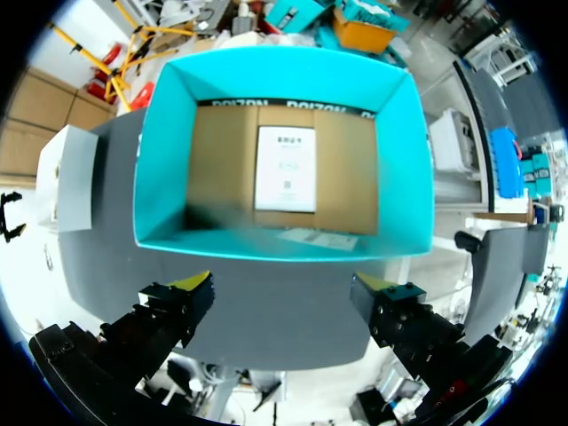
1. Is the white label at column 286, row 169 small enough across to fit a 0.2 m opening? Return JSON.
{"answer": true}
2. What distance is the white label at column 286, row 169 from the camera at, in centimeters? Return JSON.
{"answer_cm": 34.7}
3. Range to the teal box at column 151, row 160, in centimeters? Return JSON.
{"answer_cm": 21.6}
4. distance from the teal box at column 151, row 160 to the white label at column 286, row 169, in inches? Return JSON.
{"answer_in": 9.3}
